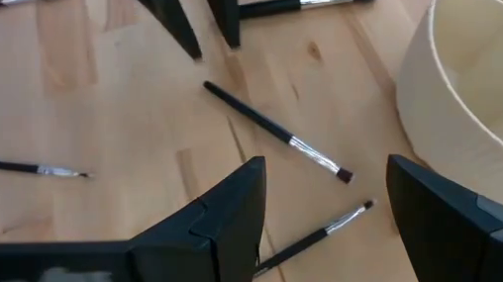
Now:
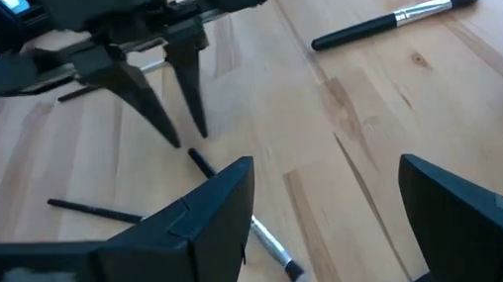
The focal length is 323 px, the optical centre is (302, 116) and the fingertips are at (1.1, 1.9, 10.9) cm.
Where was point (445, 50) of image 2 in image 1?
[337, 45]
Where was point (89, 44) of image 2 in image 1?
out of view
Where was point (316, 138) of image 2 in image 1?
[209, 118]
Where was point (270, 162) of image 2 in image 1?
[164, 139]
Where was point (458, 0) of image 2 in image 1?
out of view
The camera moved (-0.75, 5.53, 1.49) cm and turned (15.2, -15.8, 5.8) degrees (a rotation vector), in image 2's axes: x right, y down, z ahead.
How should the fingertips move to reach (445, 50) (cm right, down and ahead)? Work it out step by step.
Same point in image 1: (337, 45)
Lens distortion: small
Corrected for the turn = (337, 45) rotated by (-15.2, 15.8, -5.8) degrees = (427, 122)
Shift in y = 122 - 50 = 72 px
Pixels from centre = 122 - 116 = 6 px
Depth = (focal length * move down - pixels from centre * move ahead) / shift = (323 * 5.53 - 6 * 1.49) / 72 = (1786.19 - 8.94) / 72 = 1777.25 / 72 = 24.7 cm
Right of the camera = (x - centre x) * depth / focal length = (445 - 302) * 24.7 / 323 = 10.9 cm
Down from the camera = (y - centre y) * depth / focal length = (50 - 116) * 24.7 / 323 = -5.0 cm
Offset = (right, down, depth) - fingertips = (10.9, -5.0, 24.7) - (1.1, 1.9, 10.9) = (9.8, -6.9, 13.8) cm
Between the fingers? no
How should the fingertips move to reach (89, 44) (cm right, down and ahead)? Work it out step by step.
Same point in image 1: out of view, so can't triangulate
Depth ≈ 20.8 cm
Right of the camera ≈ -13.9 cm
Down from the camera ≈ -4.7 cm
Offset = (right, down, depth) - fingertips = (-13.9, -4.7, 20.8) - (1.1, 1.9, 10.9) = (-15.0, -6.6, 9.9) cm
Between the fingers? no
